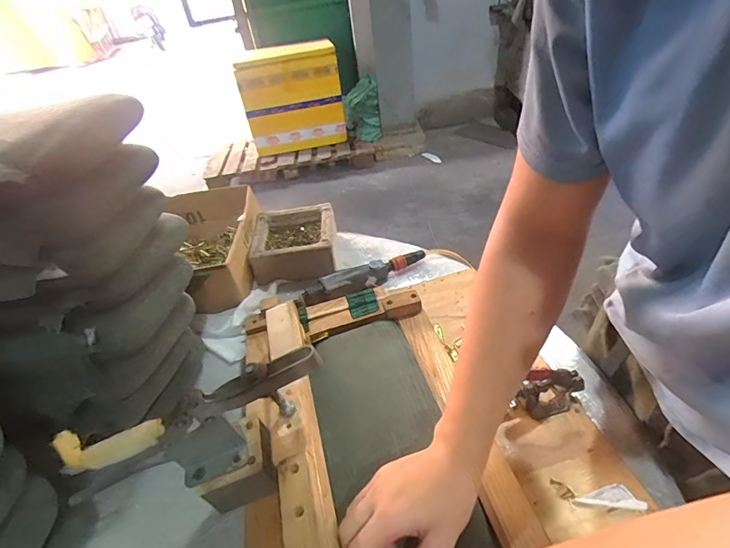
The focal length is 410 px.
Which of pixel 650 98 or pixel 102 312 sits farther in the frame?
pixel 102 312

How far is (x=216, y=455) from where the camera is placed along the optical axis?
43.9 centimetres

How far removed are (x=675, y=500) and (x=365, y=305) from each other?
1.491ft

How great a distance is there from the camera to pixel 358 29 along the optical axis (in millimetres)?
2373

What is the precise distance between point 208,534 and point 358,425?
0.222 meters

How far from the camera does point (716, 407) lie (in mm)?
321

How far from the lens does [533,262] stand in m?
0.364

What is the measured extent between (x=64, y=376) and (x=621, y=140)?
1.949ft

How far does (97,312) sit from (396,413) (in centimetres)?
37.5

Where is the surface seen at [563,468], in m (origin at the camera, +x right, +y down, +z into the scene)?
(0.232, 0.227, 0.480)

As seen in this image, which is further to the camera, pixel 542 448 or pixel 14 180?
pixel 542 448

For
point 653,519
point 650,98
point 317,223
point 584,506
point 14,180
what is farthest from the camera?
point 317,223

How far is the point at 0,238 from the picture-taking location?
392mm

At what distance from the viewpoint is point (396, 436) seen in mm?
474

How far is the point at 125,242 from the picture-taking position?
0.486 metres

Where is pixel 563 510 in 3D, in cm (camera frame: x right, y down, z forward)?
(21.6, 25.7, 44.7)

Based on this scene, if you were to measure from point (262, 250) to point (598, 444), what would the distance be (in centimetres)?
63.5

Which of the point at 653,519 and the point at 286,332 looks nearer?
the point at 653,519

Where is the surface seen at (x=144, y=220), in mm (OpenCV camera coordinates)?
(-276, -67, 513)

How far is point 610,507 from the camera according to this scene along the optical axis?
0.441 metres

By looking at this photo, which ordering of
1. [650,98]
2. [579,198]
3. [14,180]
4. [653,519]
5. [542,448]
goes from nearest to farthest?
[650,98] → [653,519] → [579,198] → [14,180] → [542,448]

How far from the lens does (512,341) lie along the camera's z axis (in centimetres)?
38.4

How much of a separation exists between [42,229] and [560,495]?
2.011 ft
